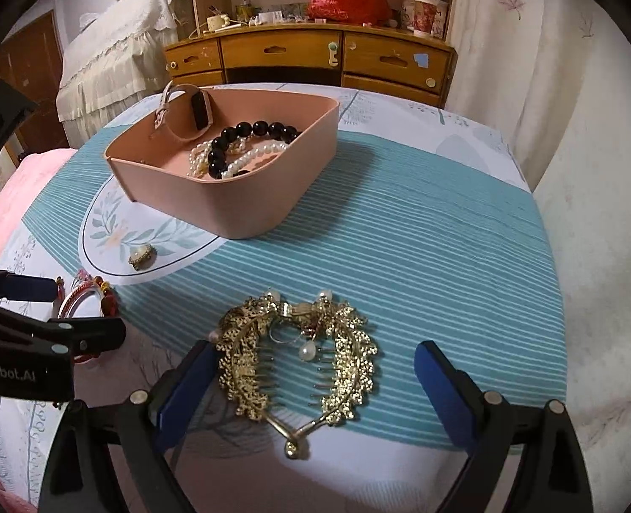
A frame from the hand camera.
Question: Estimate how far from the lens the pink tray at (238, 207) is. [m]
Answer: 0.131m.

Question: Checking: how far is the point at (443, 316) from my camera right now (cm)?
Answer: 12.4cm.

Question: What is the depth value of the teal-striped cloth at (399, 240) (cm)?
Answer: 15.2cm.

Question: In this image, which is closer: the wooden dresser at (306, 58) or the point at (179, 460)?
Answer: The point at (179, 460).

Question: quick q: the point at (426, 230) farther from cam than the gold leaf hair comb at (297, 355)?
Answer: Yes.

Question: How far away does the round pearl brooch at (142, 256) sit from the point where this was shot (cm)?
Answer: 14.2cm.

